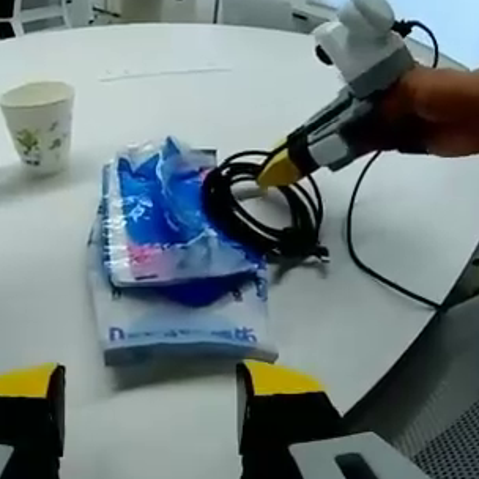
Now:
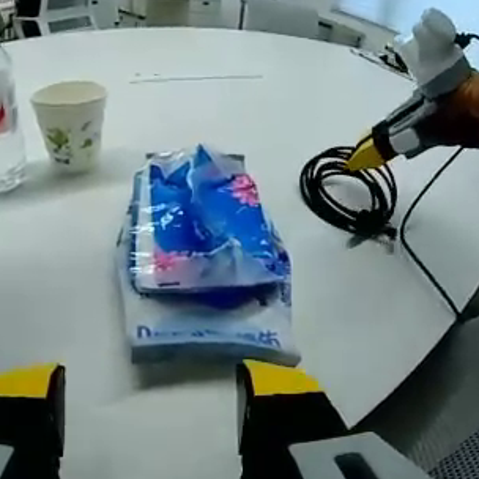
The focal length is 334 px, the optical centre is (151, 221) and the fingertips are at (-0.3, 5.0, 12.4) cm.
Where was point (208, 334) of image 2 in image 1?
[182, 334]
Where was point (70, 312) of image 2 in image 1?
[45, 315]
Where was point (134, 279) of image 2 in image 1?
[110, 274]
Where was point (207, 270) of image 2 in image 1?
[183, 261]
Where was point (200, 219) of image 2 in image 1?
[172, 211]
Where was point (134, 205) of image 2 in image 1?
[104, 200]
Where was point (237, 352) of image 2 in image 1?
[214, 351]
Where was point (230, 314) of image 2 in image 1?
[205, 311]
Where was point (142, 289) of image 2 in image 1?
[119, 284]
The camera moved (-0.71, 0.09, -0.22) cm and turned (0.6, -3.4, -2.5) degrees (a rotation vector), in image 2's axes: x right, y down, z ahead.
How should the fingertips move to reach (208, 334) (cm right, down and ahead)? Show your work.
Match in image 1: (182, 334)
Lens distortion: too large to triangulate
Depth ≈ 17.8 cm
Right of the camera ≈ 3.2 cm
Down from the camera ≈ 6.4 cm
Offset = (right, down, depth) − fingertips = (3.2, 6.4, 17.8) − (-0.3, 5.0, 12.4) = (3.5, 1.4, 5.4) cm
Is that point where the fingertips would close? no
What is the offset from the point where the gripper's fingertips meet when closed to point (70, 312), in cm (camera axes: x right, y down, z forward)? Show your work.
Match in image 1: (45, 315)
Lens distortion: too large to triangulate
Depth ≈ 21.2 cm
Right of the camera ≈ -5.4 cm
Down from the camera ≈ 6.1 cm
Offset = (right, down, depth) − fingertips = (-5.4, 6.1, 21.2) − (-0.3, 5.0, 12.4) = (-5.1, 1.1, 8.8) cm
Is that point where the fingertips would close? no
